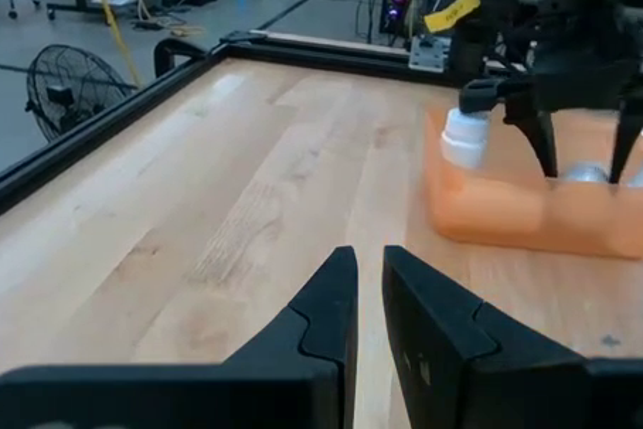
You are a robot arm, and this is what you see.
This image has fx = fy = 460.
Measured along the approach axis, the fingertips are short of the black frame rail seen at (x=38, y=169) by 26.3 cm.
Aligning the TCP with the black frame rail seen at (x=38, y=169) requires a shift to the left.
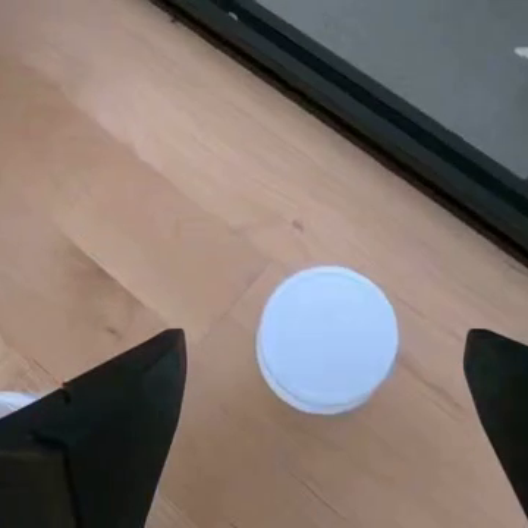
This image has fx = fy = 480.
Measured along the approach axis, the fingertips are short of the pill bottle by 1.0 cm.
